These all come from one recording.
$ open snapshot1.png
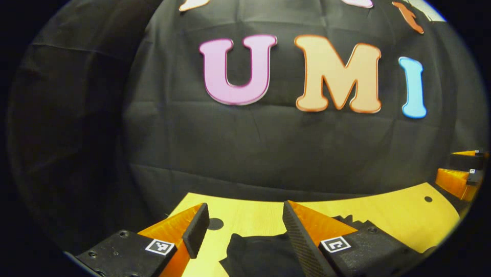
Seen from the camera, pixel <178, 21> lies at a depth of 0.545 metres.
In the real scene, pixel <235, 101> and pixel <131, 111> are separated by 0.497 metres, point to point.
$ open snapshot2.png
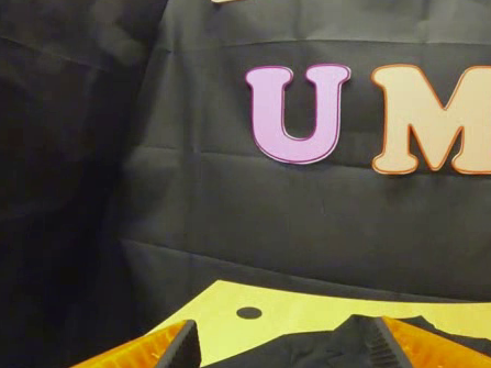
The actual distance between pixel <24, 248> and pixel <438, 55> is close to 1.116 metres.
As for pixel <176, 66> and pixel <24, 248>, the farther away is pixel <176, 66>.
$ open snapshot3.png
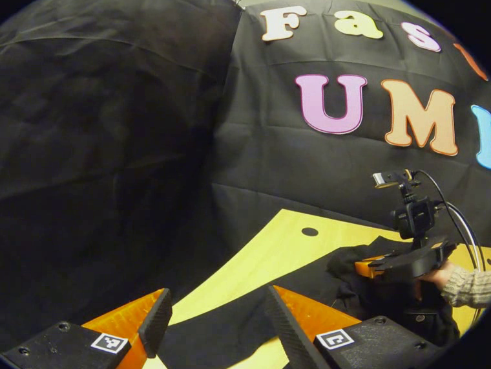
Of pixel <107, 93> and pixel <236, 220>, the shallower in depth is pixel <107, 93>.
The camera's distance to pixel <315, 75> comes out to 0.751 metres.
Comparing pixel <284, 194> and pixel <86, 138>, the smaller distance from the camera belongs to pixel <86, 138>.
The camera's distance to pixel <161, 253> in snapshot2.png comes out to 1.066 metres.
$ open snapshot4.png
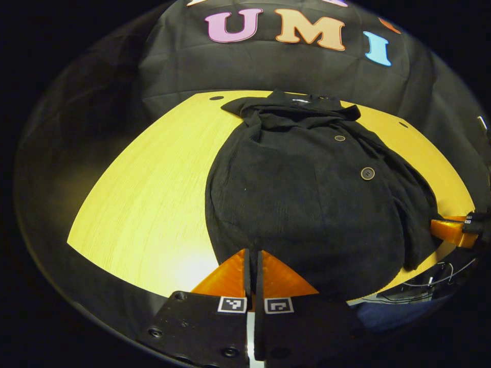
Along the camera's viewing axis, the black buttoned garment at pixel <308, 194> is 0.168 metres out.
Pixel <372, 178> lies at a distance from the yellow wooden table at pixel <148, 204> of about 0.301 metres.
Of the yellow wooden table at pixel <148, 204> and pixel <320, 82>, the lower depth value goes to the yellow wooden table at pixel <148, 204>.
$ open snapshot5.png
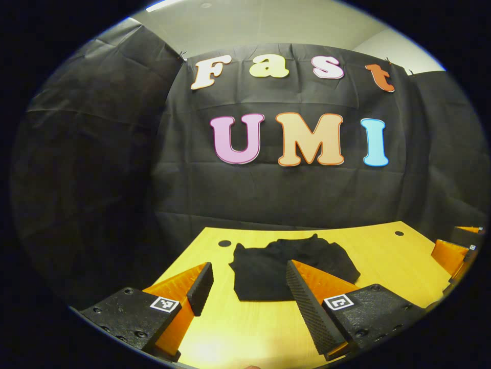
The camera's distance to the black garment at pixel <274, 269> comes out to 0.413 metres.
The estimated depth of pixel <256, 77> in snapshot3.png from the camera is 0.901 metres.
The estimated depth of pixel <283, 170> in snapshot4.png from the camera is 0.196 metres.
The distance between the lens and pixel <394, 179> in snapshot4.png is 0.170 metres.
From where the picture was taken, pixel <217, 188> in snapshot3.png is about 1.008 metres away.
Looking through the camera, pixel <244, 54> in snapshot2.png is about 0.961 metres away.
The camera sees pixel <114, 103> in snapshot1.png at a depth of 0.513 metres.
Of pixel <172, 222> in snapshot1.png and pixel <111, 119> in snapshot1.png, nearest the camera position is pixel <172, 222> in snapshot1.png.
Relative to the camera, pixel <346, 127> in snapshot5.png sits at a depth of 0.697 metres.
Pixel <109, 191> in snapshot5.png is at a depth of 0.488 metres.
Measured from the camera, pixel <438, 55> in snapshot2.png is 0.734 metres away.
